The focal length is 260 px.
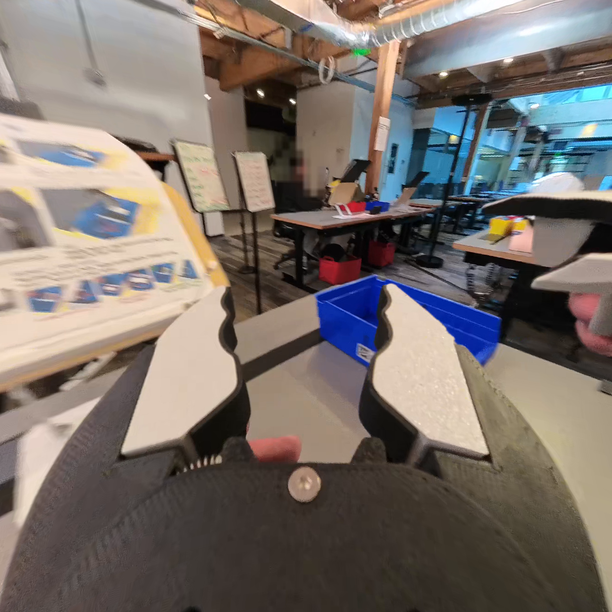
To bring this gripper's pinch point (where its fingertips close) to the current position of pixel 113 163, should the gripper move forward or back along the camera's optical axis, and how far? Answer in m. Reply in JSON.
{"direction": "forward", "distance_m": 0.232}

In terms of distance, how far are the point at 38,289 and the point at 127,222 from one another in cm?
12.5

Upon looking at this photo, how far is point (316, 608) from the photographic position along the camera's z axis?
0.119 ft

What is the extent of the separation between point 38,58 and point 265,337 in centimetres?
443.0

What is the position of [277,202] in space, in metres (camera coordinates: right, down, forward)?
(-0.330, -1.183, 2.936)

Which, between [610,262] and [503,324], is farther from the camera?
[503,324]

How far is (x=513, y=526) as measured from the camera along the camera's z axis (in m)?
0.047

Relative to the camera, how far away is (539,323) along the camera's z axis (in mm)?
2304

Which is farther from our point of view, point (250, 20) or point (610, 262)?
point (250, 20)

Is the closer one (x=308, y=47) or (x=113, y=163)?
(x=113, y=163)

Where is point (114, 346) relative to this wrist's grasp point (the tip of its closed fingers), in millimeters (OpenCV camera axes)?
(-212, 55, 141)

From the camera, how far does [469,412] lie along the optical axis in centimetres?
6.6

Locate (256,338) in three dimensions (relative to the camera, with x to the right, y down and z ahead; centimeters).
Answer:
(-11.2, 7.2, 57.5)

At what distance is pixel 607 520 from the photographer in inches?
11.04

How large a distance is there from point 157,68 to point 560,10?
4665mm

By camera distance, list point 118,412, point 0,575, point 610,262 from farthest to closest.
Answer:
1. point 0,575
2. point 610,262
3. point 118,412

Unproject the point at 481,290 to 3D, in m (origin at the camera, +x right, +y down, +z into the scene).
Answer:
(1.946, -0.168, 2.843)

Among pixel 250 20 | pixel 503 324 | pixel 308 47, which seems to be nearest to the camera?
pixel 503 324

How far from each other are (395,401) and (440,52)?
5057 millimetres

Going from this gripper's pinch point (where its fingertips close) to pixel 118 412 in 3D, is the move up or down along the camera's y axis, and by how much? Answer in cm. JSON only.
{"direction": "down", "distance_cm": 3.8}

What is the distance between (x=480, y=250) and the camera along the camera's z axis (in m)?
1.467

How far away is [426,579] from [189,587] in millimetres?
35

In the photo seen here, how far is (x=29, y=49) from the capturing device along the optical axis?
8.781 feet

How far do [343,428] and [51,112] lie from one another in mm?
4560

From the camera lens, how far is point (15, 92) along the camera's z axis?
2620 millimetres

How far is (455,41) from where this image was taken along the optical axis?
10.691 ft

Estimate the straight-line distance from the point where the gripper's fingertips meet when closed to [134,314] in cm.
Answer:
25.2
